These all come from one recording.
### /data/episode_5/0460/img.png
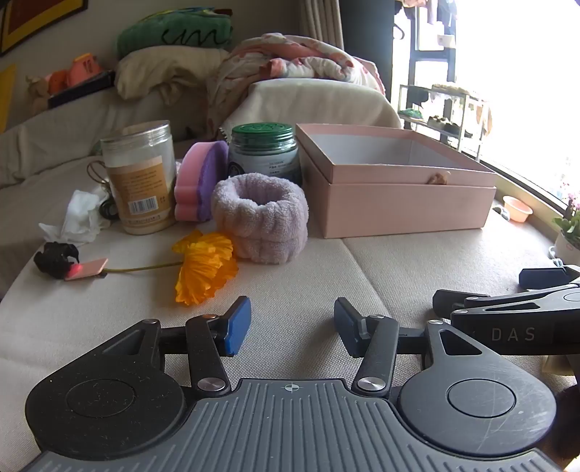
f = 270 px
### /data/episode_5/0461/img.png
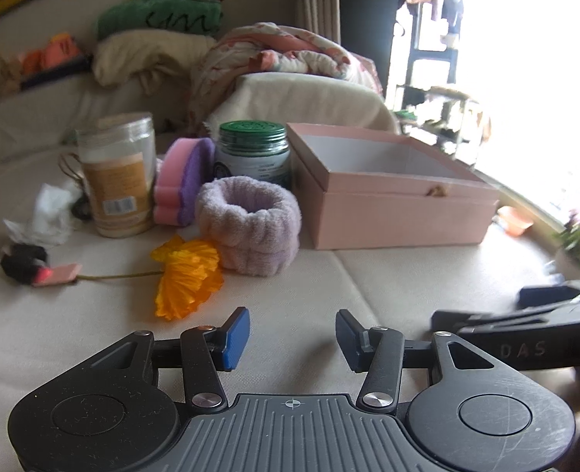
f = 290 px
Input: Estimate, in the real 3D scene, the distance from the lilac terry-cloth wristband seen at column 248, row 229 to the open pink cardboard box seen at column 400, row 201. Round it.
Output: Roughly 13 cm
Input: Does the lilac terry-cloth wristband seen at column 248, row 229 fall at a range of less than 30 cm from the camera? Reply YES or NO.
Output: YES
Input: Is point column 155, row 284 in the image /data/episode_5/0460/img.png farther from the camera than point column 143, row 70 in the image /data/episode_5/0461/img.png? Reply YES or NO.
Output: NO
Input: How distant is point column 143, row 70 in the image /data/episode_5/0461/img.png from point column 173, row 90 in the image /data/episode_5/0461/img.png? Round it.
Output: Roughly 14 cm
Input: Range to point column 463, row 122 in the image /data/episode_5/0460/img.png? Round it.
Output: Roughly 162 cm
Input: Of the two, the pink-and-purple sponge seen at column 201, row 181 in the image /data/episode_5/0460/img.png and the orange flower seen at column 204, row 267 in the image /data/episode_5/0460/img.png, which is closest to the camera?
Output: The orange flower
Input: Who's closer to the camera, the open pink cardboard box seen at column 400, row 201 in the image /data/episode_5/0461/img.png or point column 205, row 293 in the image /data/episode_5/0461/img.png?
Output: Point column 205, row 293 in the image /data/episode_5/0461/img.png
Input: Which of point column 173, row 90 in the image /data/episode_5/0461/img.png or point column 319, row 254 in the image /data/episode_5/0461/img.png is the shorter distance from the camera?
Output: Point column 319, row 254 in the image /data/episode_5/0461/img.png
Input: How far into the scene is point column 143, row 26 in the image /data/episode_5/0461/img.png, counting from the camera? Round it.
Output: Roughly 70 cm
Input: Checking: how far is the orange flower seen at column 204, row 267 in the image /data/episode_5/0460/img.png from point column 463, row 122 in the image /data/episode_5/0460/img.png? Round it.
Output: Roughly 220 cm
